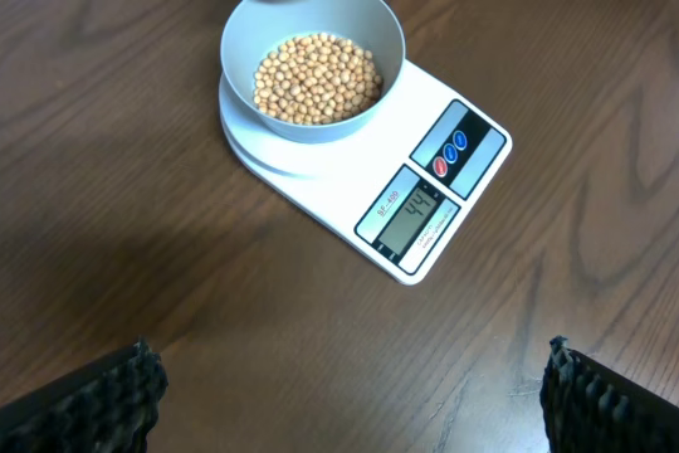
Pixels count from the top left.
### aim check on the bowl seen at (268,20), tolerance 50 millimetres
no

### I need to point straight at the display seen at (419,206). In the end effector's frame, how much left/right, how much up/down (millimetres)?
48 millimetres right; 50 millimetres down

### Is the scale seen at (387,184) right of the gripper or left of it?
right

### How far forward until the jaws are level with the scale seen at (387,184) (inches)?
approx. 8.7 inches

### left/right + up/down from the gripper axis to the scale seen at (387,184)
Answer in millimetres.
24 millimetres right; 35 millimetres down

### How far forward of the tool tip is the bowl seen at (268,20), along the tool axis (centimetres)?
approx. 25.8 centimetres

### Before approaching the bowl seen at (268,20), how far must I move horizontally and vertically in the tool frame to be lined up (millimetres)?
63 millimetres left; 77 millimetres up

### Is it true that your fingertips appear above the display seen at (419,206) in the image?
no

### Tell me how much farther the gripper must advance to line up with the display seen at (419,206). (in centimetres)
approx. 21.3 centimetres

